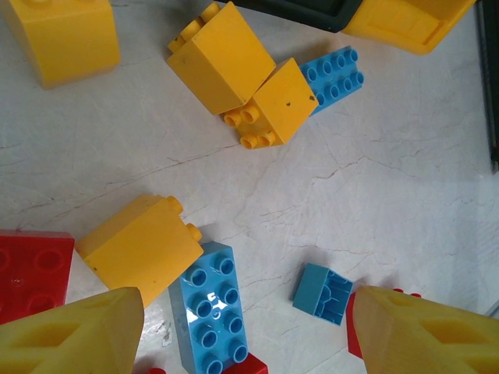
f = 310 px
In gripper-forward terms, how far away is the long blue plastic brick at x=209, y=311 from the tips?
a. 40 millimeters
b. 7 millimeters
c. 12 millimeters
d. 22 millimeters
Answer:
a
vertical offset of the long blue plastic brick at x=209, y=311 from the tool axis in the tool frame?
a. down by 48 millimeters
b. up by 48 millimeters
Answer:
a
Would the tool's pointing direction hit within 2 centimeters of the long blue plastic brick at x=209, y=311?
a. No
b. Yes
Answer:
a
